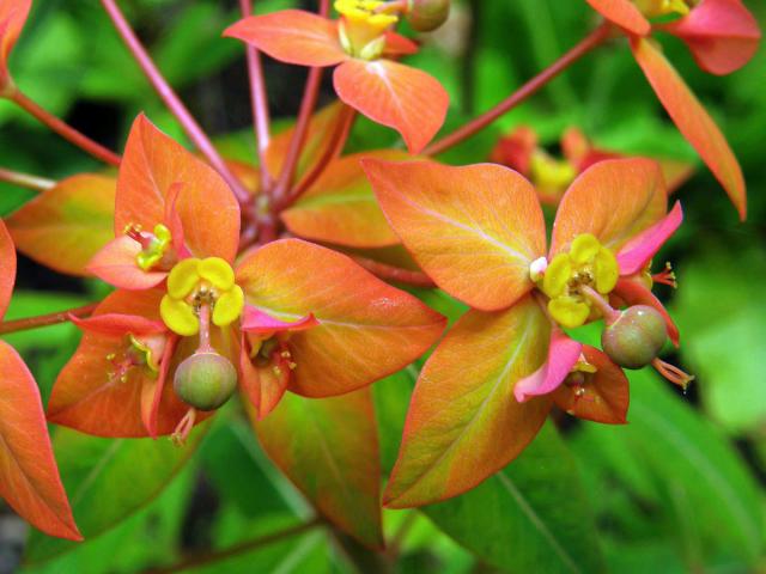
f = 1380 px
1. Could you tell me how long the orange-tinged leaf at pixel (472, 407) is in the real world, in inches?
approximately 0.6 in
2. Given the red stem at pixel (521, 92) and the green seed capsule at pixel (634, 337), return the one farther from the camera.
the red stem
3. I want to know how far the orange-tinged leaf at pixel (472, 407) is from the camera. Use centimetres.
approximately 9.3 cm
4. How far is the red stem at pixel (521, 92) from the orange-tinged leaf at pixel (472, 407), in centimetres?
approximately 3.0 cm
